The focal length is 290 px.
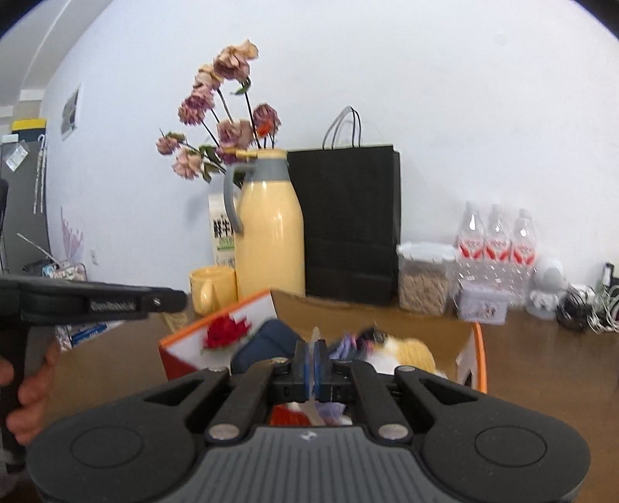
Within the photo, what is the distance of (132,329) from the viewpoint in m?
0.474

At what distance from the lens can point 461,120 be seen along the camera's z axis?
509mm

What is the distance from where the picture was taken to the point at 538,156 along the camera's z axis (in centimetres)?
44.9

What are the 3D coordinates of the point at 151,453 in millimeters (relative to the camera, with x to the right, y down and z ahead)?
(-32, 35, 43)

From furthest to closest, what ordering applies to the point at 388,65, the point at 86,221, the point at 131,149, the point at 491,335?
the point at 86,221, the point at 131,149, the point at 388,65, the point at 491,335

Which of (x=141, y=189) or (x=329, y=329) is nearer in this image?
(x=329, y=329)

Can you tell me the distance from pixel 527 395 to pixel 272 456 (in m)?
0.384

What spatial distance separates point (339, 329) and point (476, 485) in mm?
403

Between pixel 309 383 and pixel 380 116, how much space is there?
0.666m

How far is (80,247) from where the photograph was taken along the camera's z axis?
141.6 cm

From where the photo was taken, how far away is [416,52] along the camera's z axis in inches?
19.34

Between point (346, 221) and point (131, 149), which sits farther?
point (131, 149)

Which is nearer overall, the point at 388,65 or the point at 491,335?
the point at 491,335

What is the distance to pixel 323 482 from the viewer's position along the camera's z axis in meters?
0.041

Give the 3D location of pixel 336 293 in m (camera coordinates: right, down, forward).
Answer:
(0.058, 0.031, 0.629)

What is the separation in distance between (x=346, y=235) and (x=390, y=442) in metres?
0.557

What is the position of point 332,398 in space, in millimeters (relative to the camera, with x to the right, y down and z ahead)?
(7, 41, 92)

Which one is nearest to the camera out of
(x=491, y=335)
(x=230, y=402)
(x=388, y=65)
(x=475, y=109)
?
(x=230, y=402)

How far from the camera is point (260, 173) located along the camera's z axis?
49.8 centimetres

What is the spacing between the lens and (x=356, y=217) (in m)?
0.572

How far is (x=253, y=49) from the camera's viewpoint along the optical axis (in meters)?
0.398

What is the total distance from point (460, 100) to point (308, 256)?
1.697 feet

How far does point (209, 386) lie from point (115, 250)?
1.474 metres
